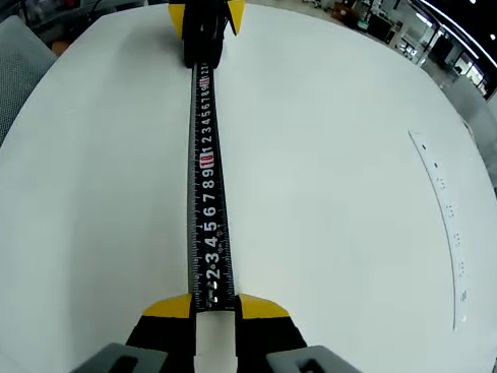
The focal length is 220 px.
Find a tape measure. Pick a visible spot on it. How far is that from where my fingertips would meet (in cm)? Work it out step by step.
Where the fingertips would meet: at (226, 292), depth ≈ 12.5 cm
Tape measure: at (211, 273), depth ≈ 12.0 cm
Forward = object depth - fingertip depth = 12.0 - 12.5 = -0.5 cm
Right of the fingertips ≈ -0.9 cm
Down from the fingertips ≈ -1.5 cm
Straight-line distance = √(forward² + right² + down²) = √((-0.5)² + (-0.9)² + (-1.5)²) = 1.8 cm
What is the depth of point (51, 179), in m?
0.153
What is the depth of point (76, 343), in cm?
10.2
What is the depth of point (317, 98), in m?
0.220
